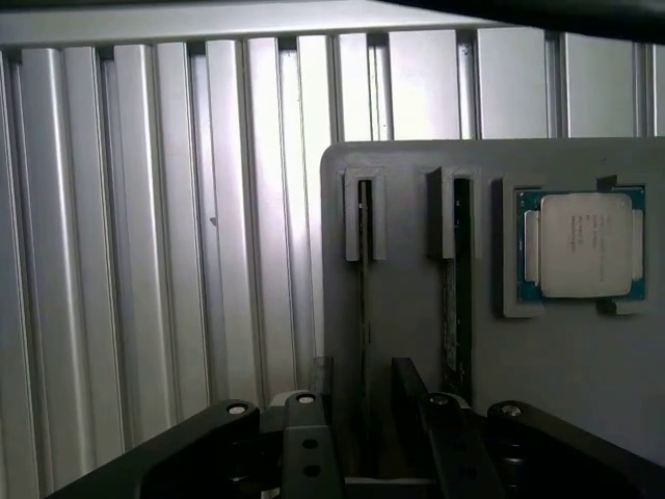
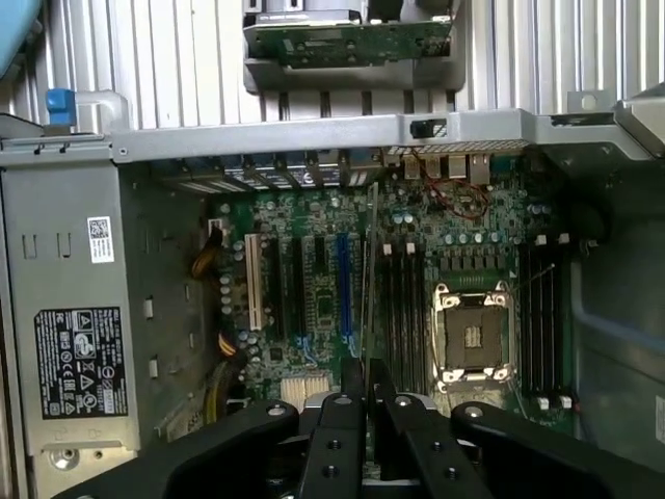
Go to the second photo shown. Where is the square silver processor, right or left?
Right.
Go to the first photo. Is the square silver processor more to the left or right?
Right.
